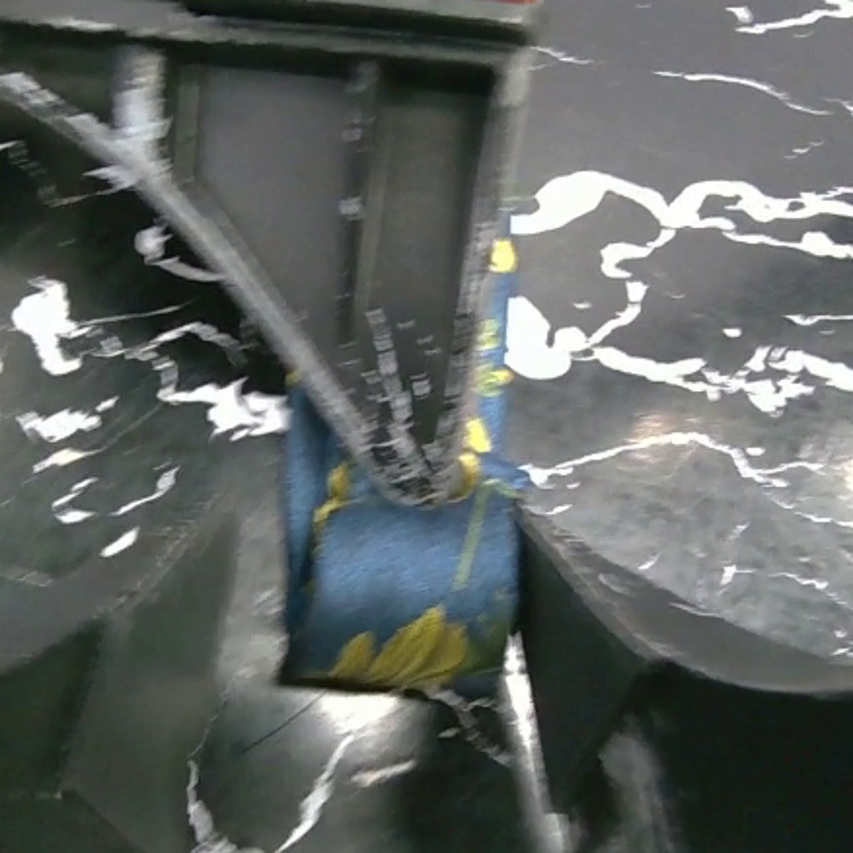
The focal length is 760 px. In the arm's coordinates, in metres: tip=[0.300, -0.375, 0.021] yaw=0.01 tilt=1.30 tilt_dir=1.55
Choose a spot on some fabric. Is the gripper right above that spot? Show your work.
Fabric: pixel (402, 593)
Where the gripper would land: (366, 518)
Offset right in the picture: about 0.005 m
Offset up in the picture: about -0.017 m
Picture right, in the arm's axes = (cos(yaw), sin(yaw)) = (cos(0.01), sin(0.01)) = (1.000, 0.010)
Picture up, in the arm's axes = (-sin(yaw), cos(yaw)) = (-0.010, 1.000)
Move = offset right * picture right + offset up * picture up = 0.005 * (1.000, 0.010) + (-0.017) * (-0.010, 1.000) = (0.005, -0.017) m
Goal = tip + move = (0.300, -0.375) + (0.005, -0.017) = (0.305, -0.392) m
Distance to move = sqrt(0.005^2 + (-0.017)^2) = 0.018 m
Lined up (within 0.02 m)? 0.018 < 0.02, so yes
